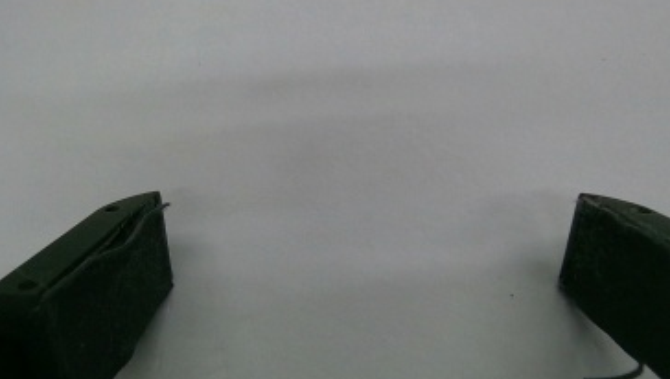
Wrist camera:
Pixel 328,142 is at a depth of 16cm.
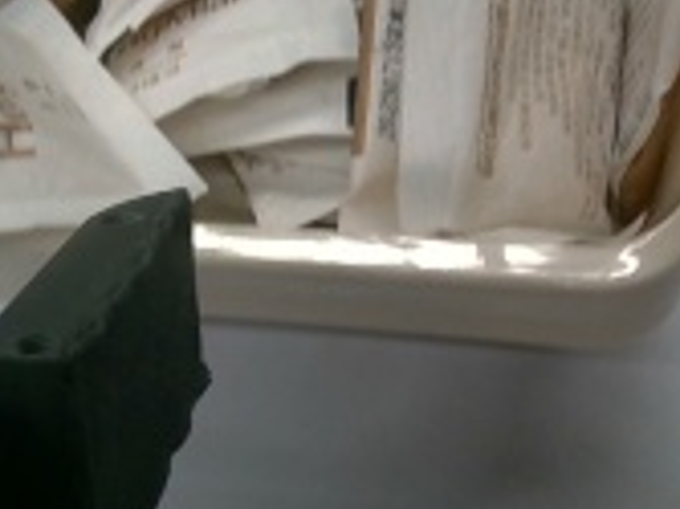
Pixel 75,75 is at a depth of 15cm.
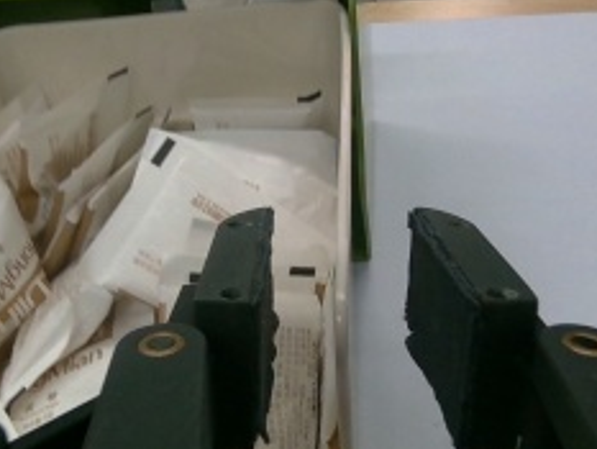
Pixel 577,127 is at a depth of 31cm.
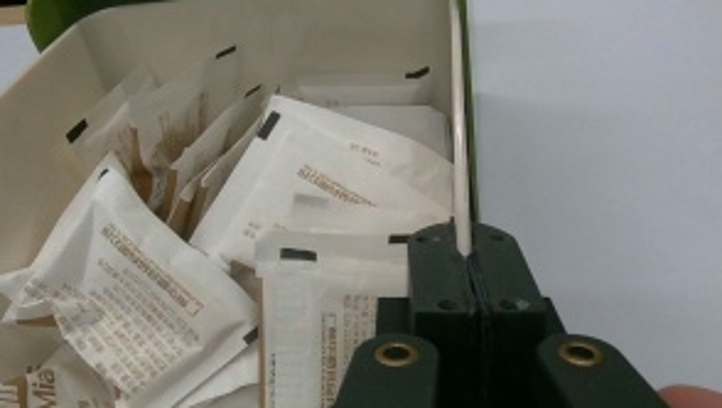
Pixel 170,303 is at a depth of 15cm.
